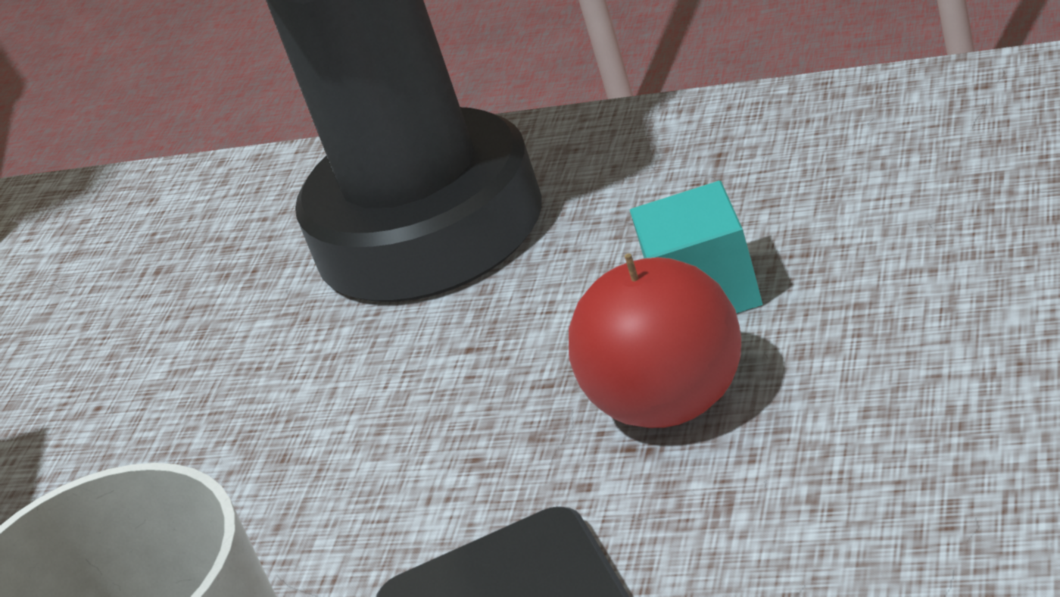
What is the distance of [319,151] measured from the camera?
960mm

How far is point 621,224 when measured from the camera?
0.838 meters

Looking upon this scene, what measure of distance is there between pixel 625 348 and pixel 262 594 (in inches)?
6.49

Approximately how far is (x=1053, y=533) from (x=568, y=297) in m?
0.240

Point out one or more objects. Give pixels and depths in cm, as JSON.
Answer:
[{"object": "cube", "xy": [701, 239], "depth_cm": 74.7}]

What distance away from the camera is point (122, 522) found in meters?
0.625

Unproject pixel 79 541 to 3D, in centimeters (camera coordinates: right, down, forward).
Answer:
(-13.8, 7.4, 62.4)

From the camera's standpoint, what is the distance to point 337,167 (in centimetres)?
83.2

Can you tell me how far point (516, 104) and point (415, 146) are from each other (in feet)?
5.264

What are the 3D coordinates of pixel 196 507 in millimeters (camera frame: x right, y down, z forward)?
(-100, 63, 613)

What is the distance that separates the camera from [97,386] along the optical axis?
0.849 metres

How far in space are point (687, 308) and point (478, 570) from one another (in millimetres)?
113

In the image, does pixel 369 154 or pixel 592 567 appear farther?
pixel 369 154

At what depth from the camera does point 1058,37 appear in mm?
2202

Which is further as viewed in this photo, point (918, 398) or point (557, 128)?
point (557, 128)

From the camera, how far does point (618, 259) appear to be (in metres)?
0.818

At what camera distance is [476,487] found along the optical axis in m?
0.726

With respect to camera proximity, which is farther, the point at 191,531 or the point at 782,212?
the point at 782,212
